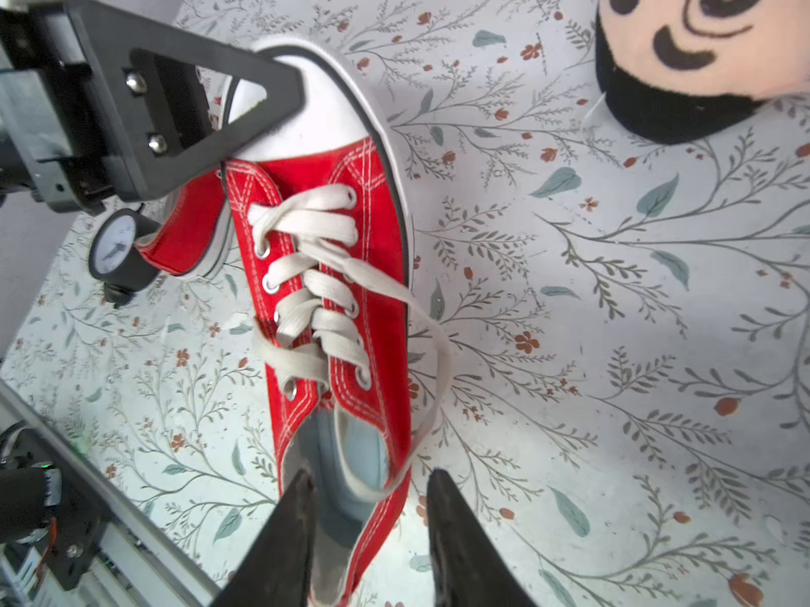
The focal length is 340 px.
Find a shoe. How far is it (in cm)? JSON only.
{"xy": [313, 184], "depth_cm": 15.6}
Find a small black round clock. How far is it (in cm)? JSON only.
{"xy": [117, 264], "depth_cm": 38.0}
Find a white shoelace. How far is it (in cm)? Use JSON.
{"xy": [302, 216], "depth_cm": 14.6}
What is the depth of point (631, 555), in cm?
18.2
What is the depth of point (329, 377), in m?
0.15
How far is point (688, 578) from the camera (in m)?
0.17
